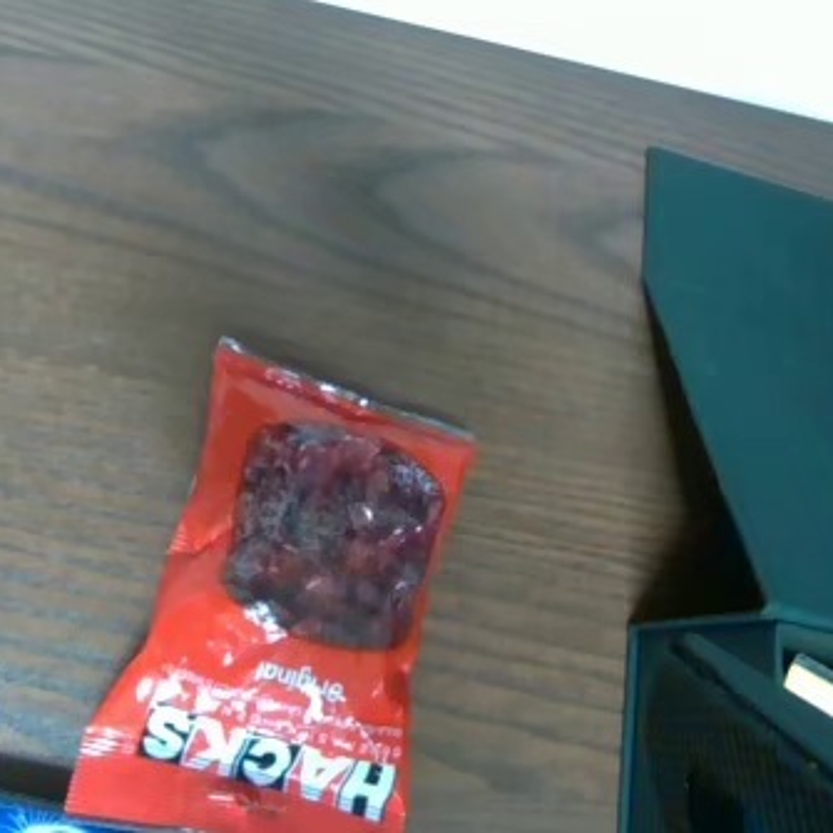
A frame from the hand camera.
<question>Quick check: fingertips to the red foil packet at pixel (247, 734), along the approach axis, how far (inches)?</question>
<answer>4.7 inches.</answer>
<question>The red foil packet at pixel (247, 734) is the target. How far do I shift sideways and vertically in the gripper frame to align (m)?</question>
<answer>0.022 meters left, then 0.152 meters down.</answer>
